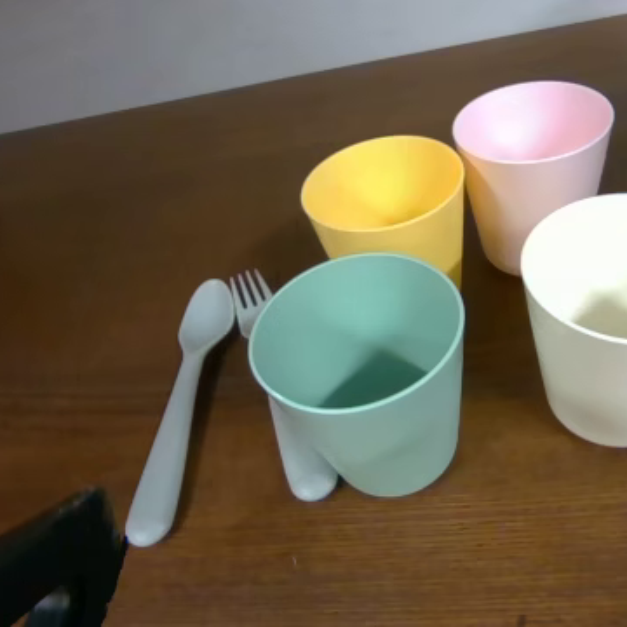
**Forward gap along the approach axis between gripper tips and the green cup @ (356, 338)?**
15.0 centimeters

**Forward gap along the approach axis between gripper tips and the white spoon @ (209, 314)?**
22.7 centimeters

**Forward gap along the approach axis between gripper tips and the yellow cup @ (384, 188)?**
22.7 centimeters

**Forward gap along the approach axis between gripper tips and the pink cup @ (530, 129)?**
25.2 centimeters

**Forward gap along the approach axis between gripper tips and the white fork?**
12.5 centimeters

